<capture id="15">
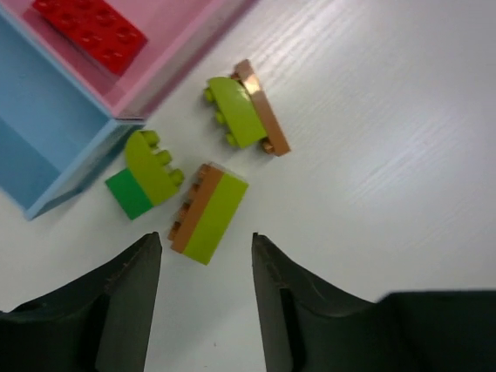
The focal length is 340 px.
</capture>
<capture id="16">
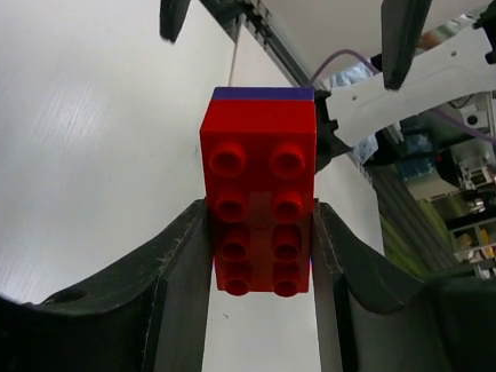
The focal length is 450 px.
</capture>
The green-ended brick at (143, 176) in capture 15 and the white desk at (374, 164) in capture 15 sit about 0.167 m from each other.
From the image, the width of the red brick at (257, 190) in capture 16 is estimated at 0.031 m.
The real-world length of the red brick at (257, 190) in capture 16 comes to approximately 0.068 m.
